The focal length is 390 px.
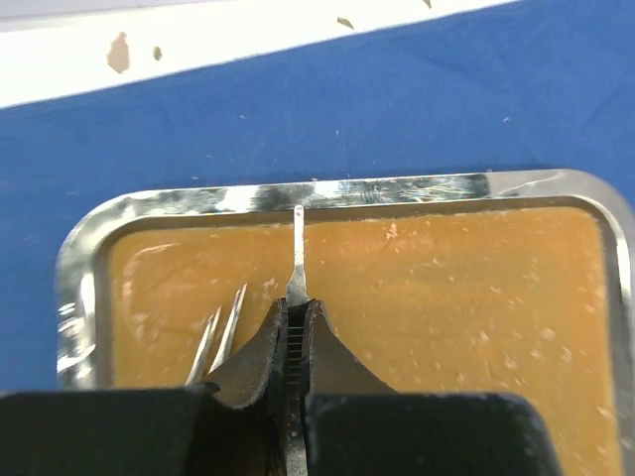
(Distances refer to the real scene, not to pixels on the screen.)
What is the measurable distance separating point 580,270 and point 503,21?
127 mm

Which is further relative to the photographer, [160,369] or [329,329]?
[160,369]

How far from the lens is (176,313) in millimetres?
168

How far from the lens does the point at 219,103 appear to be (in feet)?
0.59

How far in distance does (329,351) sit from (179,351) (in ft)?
0.33

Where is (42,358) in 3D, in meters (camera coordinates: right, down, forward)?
(-0.124, 0.051, 0.168)

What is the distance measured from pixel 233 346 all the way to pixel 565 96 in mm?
197

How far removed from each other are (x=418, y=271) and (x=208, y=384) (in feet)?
0.40

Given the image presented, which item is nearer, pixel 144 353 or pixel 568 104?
pixel 144 353

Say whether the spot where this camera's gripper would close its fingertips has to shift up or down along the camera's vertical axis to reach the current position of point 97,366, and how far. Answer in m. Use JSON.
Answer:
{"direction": "down", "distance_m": 0.029}

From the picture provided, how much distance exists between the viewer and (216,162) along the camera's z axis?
0.18m

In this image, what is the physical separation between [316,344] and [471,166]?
5.00 inches

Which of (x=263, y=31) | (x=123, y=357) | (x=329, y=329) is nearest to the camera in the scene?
(x=329, y=329)

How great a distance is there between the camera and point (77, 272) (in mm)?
164

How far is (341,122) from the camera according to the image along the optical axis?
0.18 meters

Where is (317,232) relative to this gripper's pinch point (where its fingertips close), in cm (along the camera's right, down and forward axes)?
(0.5, -2.8, 2.6)

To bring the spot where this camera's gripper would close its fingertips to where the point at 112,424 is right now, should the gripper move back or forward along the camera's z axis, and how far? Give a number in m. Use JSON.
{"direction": "back", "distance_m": 0.117}

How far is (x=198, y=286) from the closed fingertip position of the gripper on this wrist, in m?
0.05

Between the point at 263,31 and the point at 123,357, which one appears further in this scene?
the point at 263,31

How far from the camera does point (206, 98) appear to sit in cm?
17.9

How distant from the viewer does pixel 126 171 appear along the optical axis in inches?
6.88

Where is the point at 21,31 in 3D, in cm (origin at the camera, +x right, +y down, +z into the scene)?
(-14.4, -10.0, 18.2)

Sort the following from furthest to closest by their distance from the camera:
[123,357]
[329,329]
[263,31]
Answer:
1. [263,31]
2. [123,357]
3. [329,329]

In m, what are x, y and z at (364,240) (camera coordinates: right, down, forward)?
(0.018, 0.000, 0.175)

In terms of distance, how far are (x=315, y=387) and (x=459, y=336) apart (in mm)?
123

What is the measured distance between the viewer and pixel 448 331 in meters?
0.17

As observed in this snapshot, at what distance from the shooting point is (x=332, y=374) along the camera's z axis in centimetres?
7.9
